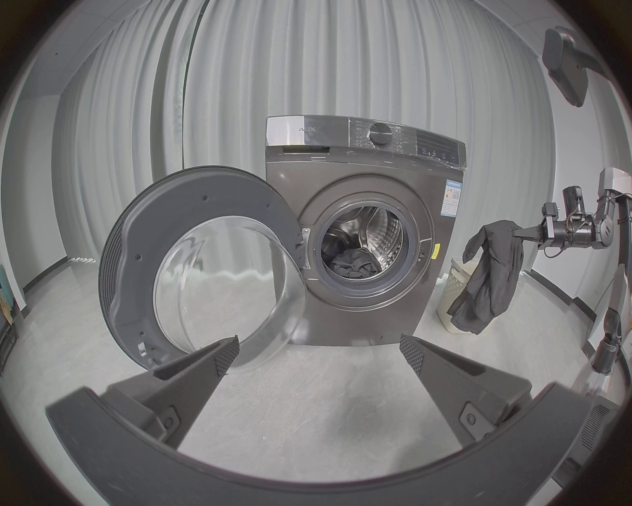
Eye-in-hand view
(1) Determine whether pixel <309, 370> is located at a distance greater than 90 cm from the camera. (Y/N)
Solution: N
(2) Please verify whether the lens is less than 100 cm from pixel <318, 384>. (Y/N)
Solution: Y
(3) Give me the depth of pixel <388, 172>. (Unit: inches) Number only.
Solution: 16.3
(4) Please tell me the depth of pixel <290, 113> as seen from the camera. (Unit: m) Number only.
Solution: 0.782
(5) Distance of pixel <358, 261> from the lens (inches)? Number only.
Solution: 26.2
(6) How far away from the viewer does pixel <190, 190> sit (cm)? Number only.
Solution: 20.6
